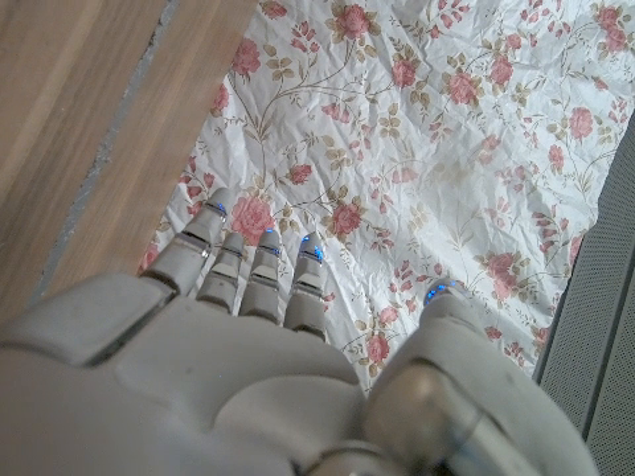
Kindly provide the distance between point x=595, y=352 and point x=566, y=85. [centimetres] Reply in plain English.
Between point x=595, y=352 and point x=566, y=85, the distance is 97.2cm.

Depth of point x=533, y=40 from the viewer, in centimetres? Reply in plain English.
From where the picture was taken, point x=533, y=40 is about 64.6cm away.

How far does the camera sit from point x=566, y=85, in centimetres? Reply in plain English.
In this image, the depth of point x=566, y=85 is roughly 67.5cm.

For point x=627, y=202 and point x=187, y=127, which is farther from the camera? Reply in plain English.
Between point x=627, y=202 and point x=187, y=127, the more distant from the lens is point x=627, y=202.

Of point x=21, y=230 and point x=595, y=352, which lies nearer to the camera? Reply in plain English.
Point x=21, y=230 and point x=595, y=352 differ in depth, and the closer of them is point x=21, y=230.

